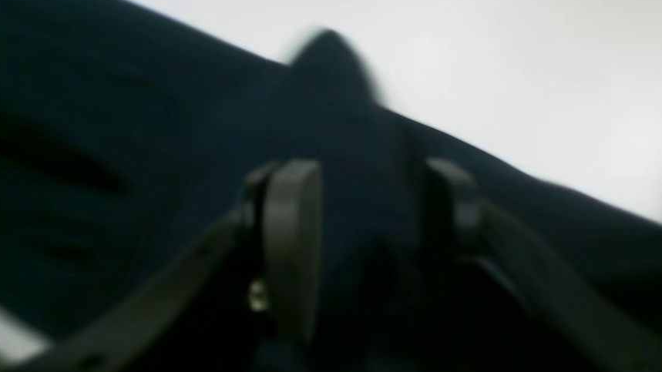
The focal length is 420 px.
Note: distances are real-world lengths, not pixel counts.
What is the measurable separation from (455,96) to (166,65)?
143 mm

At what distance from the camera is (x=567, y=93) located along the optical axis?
18.9 centimetres

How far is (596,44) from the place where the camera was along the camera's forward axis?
0.629ft

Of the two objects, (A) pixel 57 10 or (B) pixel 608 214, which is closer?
(B) pixel 608 214

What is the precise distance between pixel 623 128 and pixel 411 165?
0.323ft

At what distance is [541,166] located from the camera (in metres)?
0.185

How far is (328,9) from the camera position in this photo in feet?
0.736

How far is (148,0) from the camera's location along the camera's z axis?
24.9cm

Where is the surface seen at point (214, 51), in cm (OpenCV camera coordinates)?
(-5.8, -6.7, 22.4)

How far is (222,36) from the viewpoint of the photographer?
0.232 metres

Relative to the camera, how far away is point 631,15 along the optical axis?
0.191 m

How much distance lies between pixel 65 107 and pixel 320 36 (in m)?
0.131

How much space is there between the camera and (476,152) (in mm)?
192

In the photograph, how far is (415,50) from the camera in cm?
21.0

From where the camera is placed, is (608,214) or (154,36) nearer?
(608,214)

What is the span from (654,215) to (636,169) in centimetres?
2.2

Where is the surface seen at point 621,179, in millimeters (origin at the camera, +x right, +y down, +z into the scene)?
(128, -3, 177)

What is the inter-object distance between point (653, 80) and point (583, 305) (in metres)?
0.176

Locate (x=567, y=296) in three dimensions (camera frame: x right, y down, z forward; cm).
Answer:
(3.7, 1.7, 6.2)

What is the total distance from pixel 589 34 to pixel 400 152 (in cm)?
10.8
